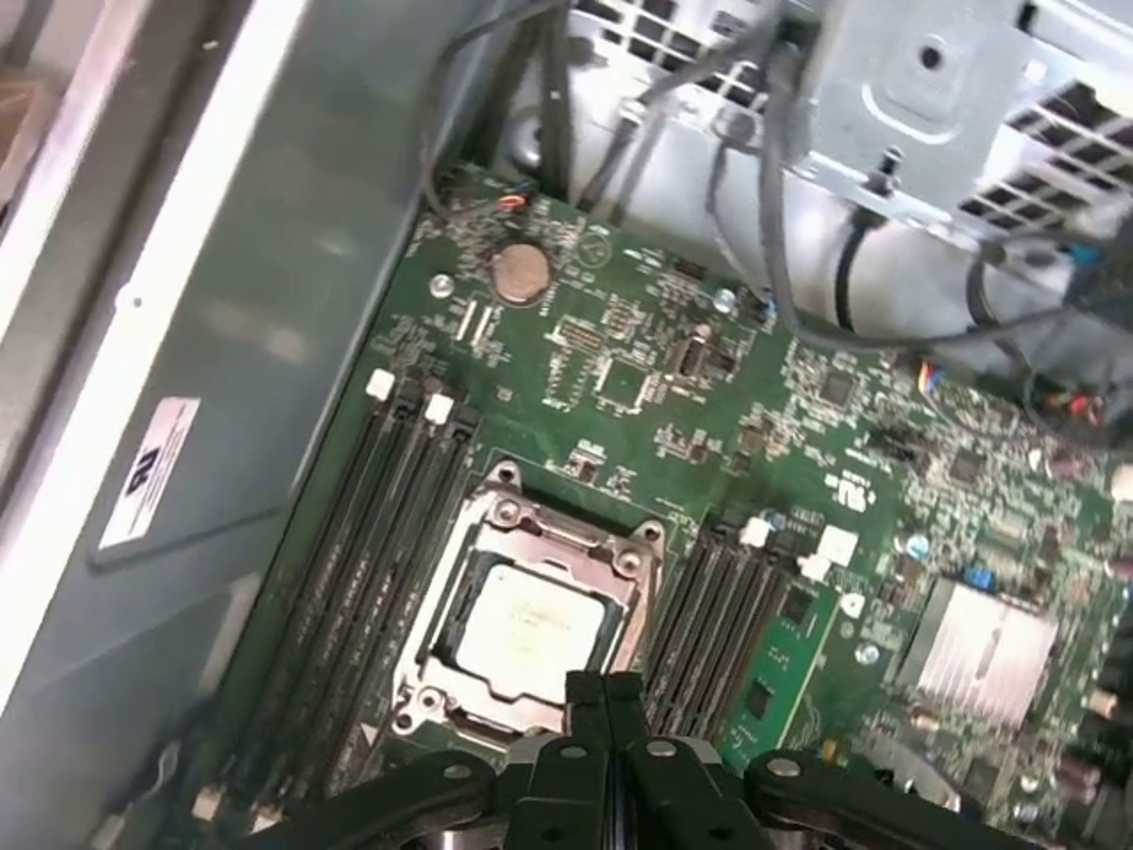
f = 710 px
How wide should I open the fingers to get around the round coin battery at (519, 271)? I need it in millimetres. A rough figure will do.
20 mm
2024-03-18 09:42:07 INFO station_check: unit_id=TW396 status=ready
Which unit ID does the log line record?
TW396
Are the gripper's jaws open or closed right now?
The gripper is closed, with its two fingertips together.
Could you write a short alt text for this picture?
A black robot gripper hovers over the processor socket and memory slots inside an open computer case.
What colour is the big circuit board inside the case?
Green
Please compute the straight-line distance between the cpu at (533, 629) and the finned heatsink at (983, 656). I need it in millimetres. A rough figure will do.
163 mm
